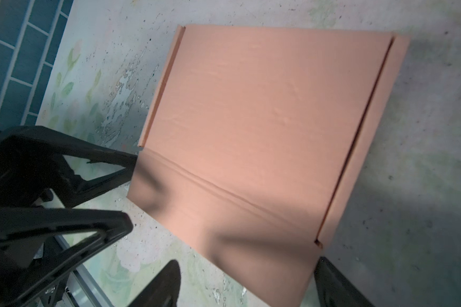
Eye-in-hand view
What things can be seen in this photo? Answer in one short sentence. A flat pinkish-orange box-like object, black gripper fingers and some blue tiles are in view.
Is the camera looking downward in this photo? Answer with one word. Yes
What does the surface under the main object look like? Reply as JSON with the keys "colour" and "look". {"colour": "pale grey", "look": "speckled and stained"}
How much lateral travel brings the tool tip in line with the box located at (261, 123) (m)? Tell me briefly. My estimate is 0.011 m right.
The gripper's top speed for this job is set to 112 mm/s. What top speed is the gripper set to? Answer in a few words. 112 mm/s
